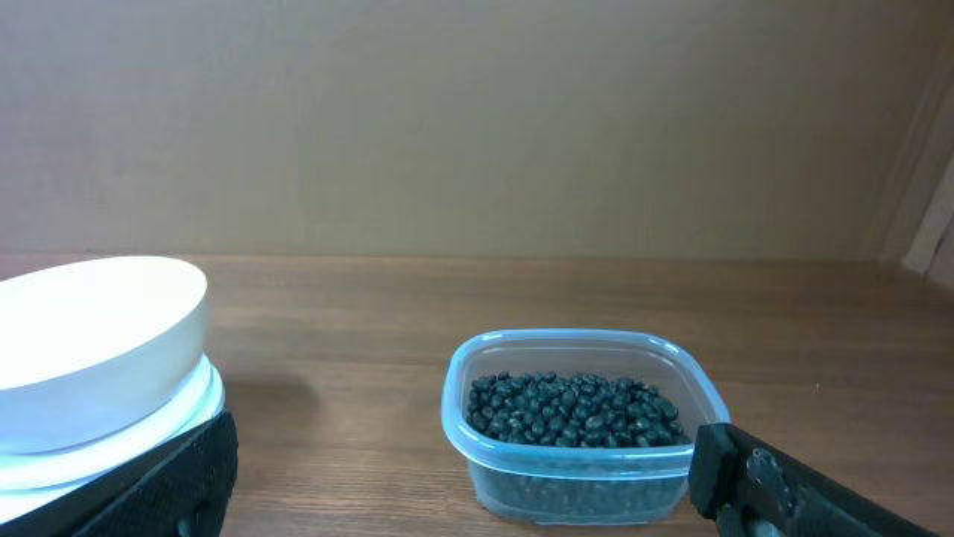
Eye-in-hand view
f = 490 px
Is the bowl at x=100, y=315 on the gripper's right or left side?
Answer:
left
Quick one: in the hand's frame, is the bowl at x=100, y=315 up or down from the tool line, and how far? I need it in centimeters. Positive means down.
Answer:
12.2
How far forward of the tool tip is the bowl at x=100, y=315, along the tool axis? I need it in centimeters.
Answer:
25.8
